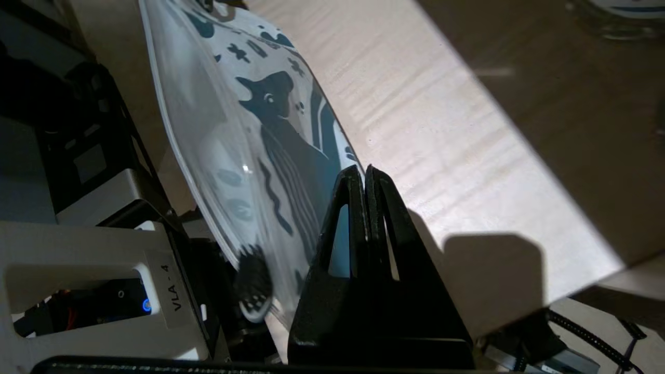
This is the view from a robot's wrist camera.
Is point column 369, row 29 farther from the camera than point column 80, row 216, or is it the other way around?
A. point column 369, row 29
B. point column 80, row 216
B
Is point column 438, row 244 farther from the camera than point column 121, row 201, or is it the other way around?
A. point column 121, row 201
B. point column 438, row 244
A
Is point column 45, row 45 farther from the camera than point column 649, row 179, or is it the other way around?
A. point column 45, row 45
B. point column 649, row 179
A
